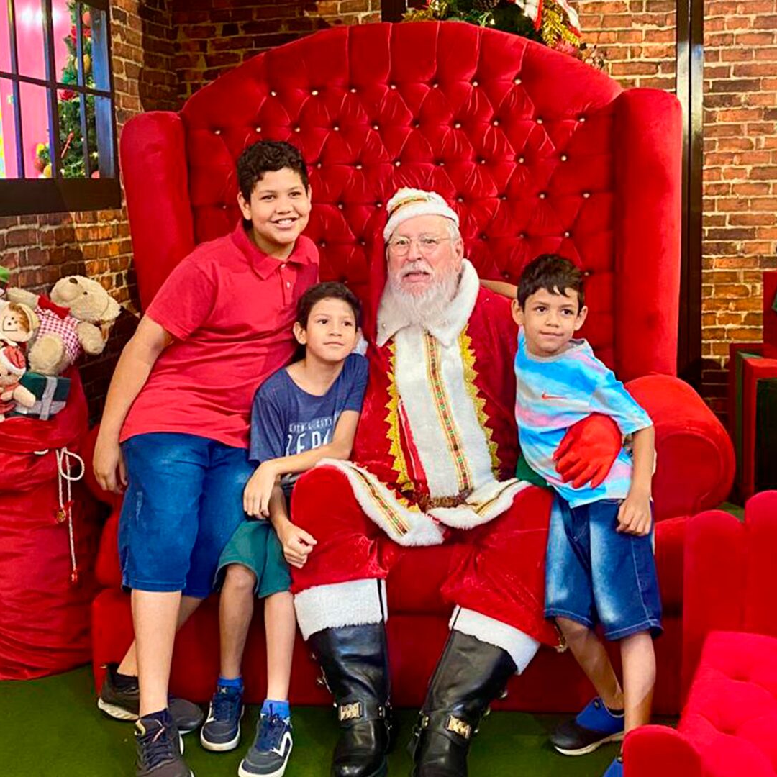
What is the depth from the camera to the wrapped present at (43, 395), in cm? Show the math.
Edges: (20, 382), (69, 393)
Physical size parallel to the image plane ≈ 14.2 cm
Size in pixels = √((69 - 20)² + (393 - 382)²) = 50 px
Focal length ≈ 1240 px
Distance from the camera = focal length × physical size / size in pixels = 1240 × 14.2 / 50 = 352.2 cm
